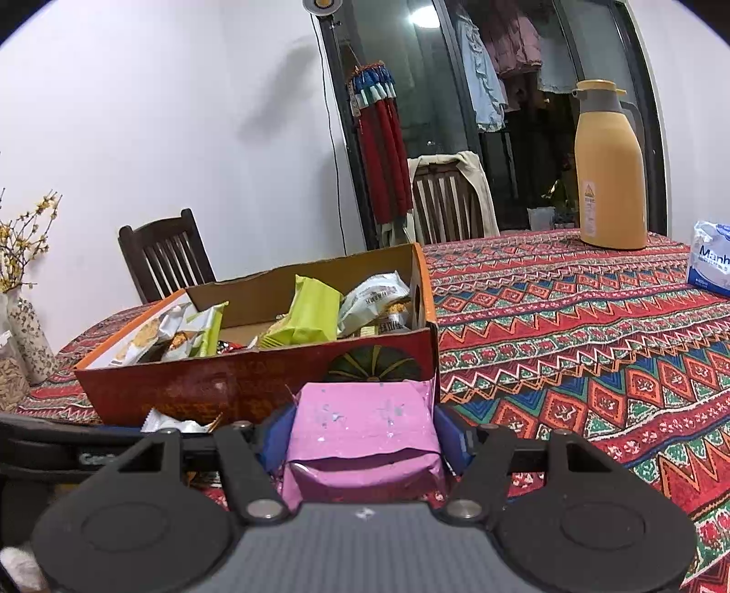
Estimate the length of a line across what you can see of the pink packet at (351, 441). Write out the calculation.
Physical size ≈ 5.2 cm
Opposite edges: (288, 447), (436, 435)
Size in pixels = sqrt((436 - 288)^2 + (447 - 435)^2) = 148 px
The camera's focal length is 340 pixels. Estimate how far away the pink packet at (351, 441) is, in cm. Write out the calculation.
Depth = focal length * physical size / size in pixels = 340 * 5.2 / 148 = 11.9 cm
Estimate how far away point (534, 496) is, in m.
0.055
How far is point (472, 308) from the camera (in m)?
0.353
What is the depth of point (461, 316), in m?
0.340
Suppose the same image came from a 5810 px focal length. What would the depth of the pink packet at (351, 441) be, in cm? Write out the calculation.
Depth = focal length * physical size / size in pixels = 5810 * 5.2 / 148 = 204.1 cm
